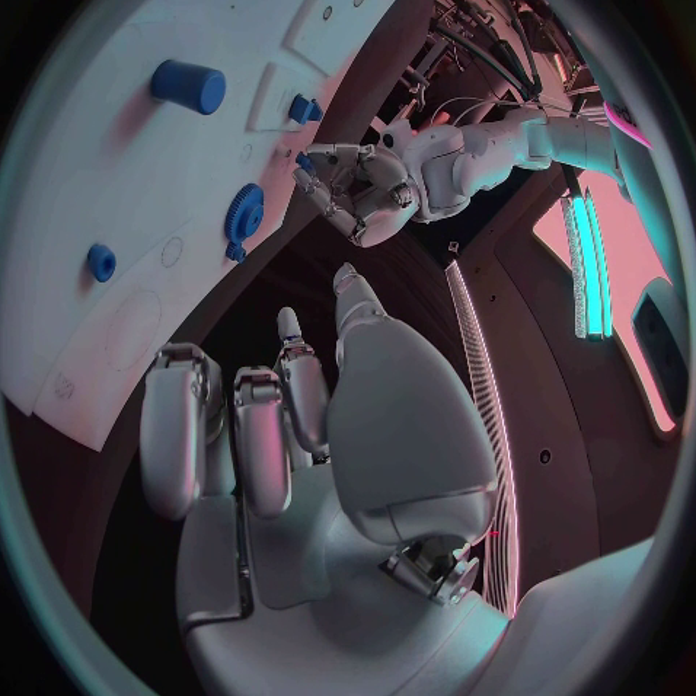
Operator: Compare the depth of the point at column 275, row 232 and the point at column 463, row 325; which is closer to the camera? Return JSON.
Robot: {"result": "point at column 275, row 232"}
Operator: Who's farther from the camera here, the point at column 300, row 143 or the point at column 424, row 267? Return JSON.
Robot: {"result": "point at column 424, row 267"}
Operator: What is the direct line distance between the point at column 456, row 326 and the point at column 274, row 210? Report lengths in feet. Return JSON.
Robot: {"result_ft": 8.1}
Operator: Tell me how far into the scene the point at column 456, row 326 sits, measured from the camera. Report lengths in feet. Return JSON.
Robot: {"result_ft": 7.4}
Operator: What distance separates the point at column 274, row 210 from the camera? Report lengths in feet. Return JSON.
Robot: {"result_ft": 0.9}
Operator: Give me the depth of the point at column 450, row 316. Report lengths in feet. Return JSON.
Robot: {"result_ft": 7.3}
